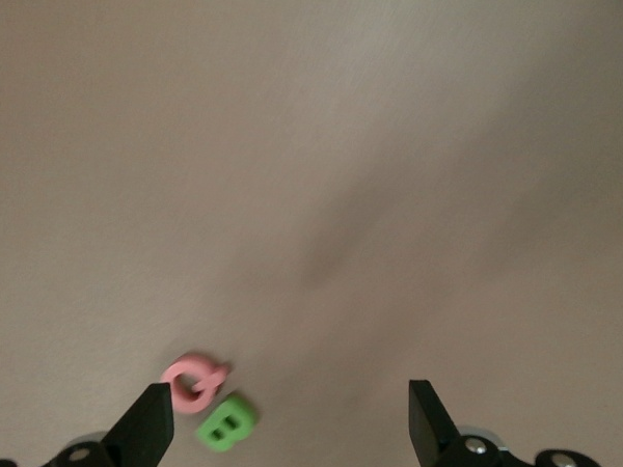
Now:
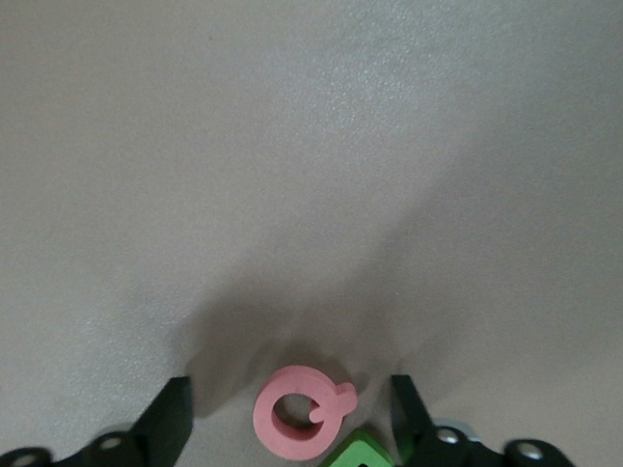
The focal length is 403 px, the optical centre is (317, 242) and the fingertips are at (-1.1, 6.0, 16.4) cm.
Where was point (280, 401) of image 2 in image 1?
[178, 377]
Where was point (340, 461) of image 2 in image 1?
[216, 413]
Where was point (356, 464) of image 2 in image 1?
[226, 415]
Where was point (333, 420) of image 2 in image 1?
[210, 389]
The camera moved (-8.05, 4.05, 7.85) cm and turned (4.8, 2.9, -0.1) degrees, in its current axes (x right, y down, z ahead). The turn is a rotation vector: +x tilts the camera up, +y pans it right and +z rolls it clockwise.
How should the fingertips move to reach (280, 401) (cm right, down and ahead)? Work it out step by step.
Match in image 1: (178, 377)
Lens distortion: small
Corrected for the turn = (178, 377) rotated by (-4.8, -2.9, 0.1) degrees = (149, 419)
Shift in x = 149 - 280 = -131 px
Pixels from centre = 149 - 317 = -168 px
Depth = (focal length * move right - pixels from centre * move ahead) / shift = (403 * (-8.05) - (-168) * 7.85) / (-131) = (-3244.15 - (-1318.8)) / (-131) = -1925.35 / (-131) = 14.7 cm
Right of the camera = (x - centre x) * depth / focal length = (280 - 317) * 14.7 / 403 = -1.3 cm
Down from the camera = (y - centre y) * depth / focal length = (401 - 242) * 14.7 / 403 = 5.8 cm
Offset = (right, down, depth) - fingertips = (-1.3, 5.8, 14.7) - (-1.1, 6.0, 16.4) = (-0.2, -0.2, -1.7) cm
Is that point where the fingertips would close? yes
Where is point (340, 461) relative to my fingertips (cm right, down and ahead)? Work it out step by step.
Match in image 1: (216, 413)
Lens distortion: small
Corrected for the turn = (216, 413) rotated by (-4.8, -2.9, 0.1) degrees = (189, 457)
Shift in x = 189 - 340 = -151 px
Pixels from centre = 189 - 317 = -128 px
Depth = (focal length * move right - pixels from centre * move ahead) / shift = (403 * (-8.05) - (-128) * 7.85) / (-151) = (-3244.15 - (-1004.8)) / (-151) = -2239.35 / (-151) = 14.8 cm
Right of the camera = (x - centre x) * depth / focal length = (340 - 317) * 14.8 / 403 = 0.8 cm
Down from the camera = (y - centre y) * depth / focal length = (461 - 242) * 14.8 / 403 = 8.0 cm
Offset = (right, down, depth) - fingertips = (0.8, 8.0, 14.8) - (-1.1, 6.0, 16.4) = (1.9, 2.0, -1.6) cm
Is that point where the fingertips would close? no
